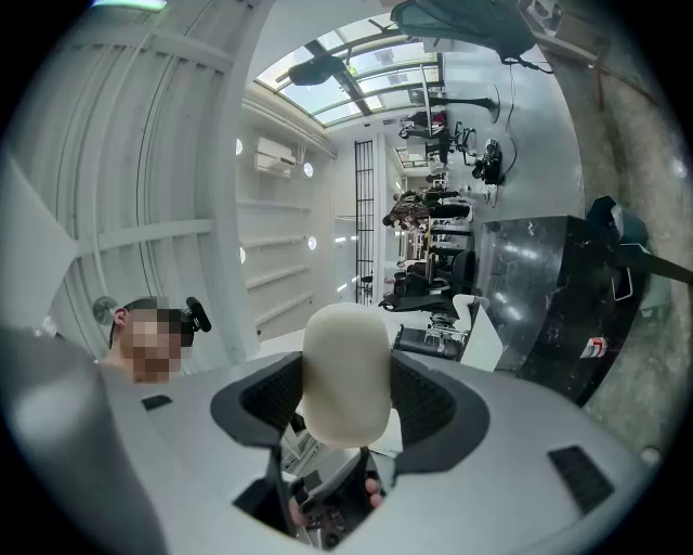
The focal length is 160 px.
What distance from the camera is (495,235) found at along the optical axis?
1.363 feet

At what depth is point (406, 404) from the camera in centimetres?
8.2

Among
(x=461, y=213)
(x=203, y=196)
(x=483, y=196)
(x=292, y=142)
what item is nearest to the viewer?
(x=203, y=196)

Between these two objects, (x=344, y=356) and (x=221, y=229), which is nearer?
(x=344, y=356)

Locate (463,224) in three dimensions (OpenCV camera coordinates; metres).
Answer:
(2.188, -0.922, 2.562)

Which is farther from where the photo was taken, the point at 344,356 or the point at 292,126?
the point at 292,126

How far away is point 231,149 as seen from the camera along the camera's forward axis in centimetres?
112.8

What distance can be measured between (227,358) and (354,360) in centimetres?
226.4

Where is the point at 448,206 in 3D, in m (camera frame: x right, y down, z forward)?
(1.772, -1.174, 2.411)

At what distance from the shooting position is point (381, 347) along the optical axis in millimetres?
105

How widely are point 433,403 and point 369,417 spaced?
0.188 feet

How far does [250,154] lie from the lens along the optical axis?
12.497 feet

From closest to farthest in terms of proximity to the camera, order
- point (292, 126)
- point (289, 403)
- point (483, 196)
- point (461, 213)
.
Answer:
point (289, 403) → point (483, 196) → point (461, 213) → point (292, 126)

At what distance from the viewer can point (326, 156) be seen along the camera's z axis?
5.826 metres

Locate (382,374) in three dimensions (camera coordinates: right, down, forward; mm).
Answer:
(26, 70, 102)

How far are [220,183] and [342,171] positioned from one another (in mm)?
6047

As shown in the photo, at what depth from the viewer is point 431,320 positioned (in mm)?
3626

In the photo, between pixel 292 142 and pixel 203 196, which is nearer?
pixel 203 196

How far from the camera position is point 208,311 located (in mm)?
1397

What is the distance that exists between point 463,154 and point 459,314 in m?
3.063

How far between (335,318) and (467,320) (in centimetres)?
69.9

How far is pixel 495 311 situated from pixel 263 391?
1.921 ft

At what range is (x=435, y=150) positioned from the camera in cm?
215.1
